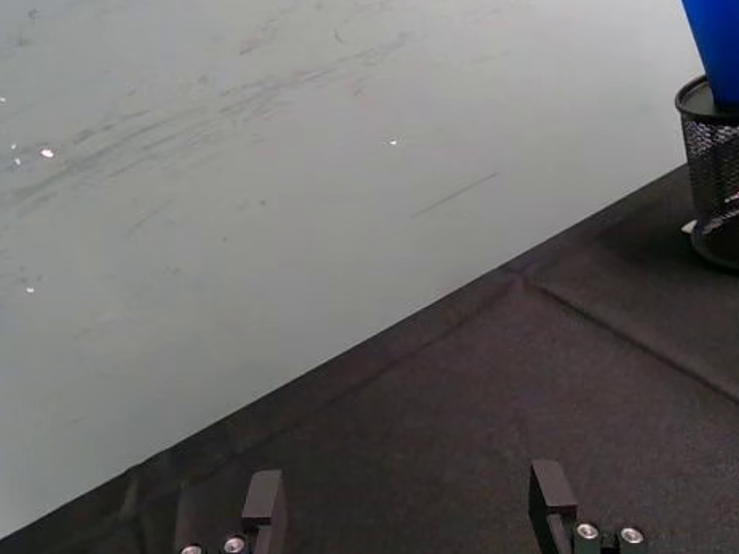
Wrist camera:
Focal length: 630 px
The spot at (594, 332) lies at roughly 0.366 m from the camera.
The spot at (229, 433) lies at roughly 0.425 m from the camera.
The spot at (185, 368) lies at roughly 0.726 m from the camera.
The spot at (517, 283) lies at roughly 0.441 m from the camera.
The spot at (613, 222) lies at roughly 0.459 m from the camera.
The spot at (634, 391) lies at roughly 0.317 m from the camera.
